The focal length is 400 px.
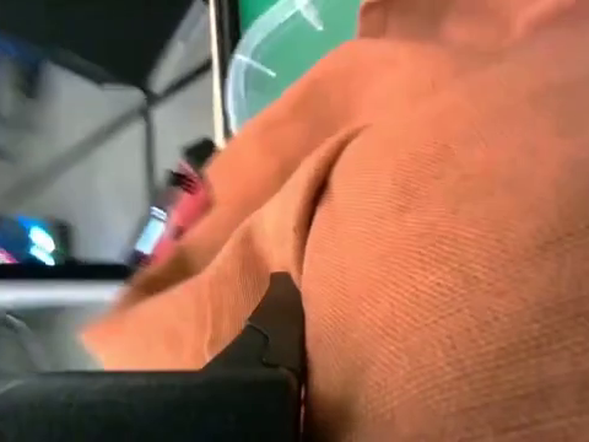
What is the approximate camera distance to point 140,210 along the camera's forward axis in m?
1.96

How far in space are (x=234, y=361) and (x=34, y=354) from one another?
3.05m

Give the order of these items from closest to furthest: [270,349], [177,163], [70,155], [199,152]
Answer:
[270,349]
[199,152]
[177,163]
[70,155]

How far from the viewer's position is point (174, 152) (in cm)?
183.5

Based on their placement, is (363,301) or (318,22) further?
(318,22)

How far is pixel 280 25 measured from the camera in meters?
0.20

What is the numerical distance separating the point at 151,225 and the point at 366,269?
3.944 feet

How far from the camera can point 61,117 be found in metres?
2.68

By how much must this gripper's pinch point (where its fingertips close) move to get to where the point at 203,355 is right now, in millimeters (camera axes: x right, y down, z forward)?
(-28, 18, 1)

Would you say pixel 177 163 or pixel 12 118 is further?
pixel 12 118

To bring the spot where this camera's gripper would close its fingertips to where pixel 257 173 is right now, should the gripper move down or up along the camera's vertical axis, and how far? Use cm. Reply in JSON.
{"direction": "up", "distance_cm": 3.8}

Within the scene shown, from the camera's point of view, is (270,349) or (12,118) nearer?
(270,349)

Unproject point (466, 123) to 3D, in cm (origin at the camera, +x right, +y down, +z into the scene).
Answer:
(3.6, -2.1, 8.7)

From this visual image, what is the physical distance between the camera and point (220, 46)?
43.1cm

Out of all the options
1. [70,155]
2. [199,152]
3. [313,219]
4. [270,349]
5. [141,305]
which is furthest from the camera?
[70,155]

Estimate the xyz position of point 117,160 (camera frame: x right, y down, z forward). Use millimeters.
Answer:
(-990, -339, 2146)

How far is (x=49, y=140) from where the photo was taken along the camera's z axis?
275.1 cm

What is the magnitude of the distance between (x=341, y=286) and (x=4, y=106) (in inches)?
142.43

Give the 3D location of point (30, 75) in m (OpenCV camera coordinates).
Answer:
(-2.080, -1.146, 2.960)

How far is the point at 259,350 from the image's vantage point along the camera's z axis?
64mm

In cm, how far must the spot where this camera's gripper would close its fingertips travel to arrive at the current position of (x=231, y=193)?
5.7

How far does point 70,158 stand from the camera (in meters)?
2.51

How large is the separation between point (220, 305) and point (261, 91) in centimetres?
13.7

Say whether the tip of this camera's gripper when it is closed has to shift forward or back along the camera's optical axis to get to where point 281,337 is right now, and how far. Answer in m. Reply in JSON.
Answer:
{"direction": "back", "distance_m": 0.041}

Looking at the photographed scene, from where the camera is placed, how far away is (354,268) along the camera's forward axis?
7.8 centimetres

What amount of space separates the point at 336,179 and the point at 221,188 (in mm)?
69
